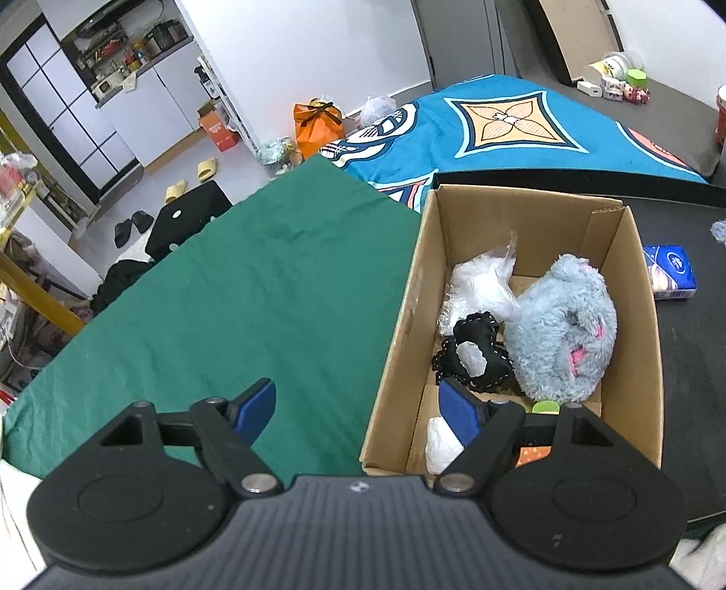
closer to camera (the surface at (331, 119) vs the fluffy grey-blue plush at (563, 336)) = fluffy grey-blue plush at (563, 336)
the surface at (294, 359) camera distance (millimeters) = 307
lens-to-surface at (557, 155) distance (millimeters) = 338
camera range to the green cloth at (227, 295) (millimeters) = 382
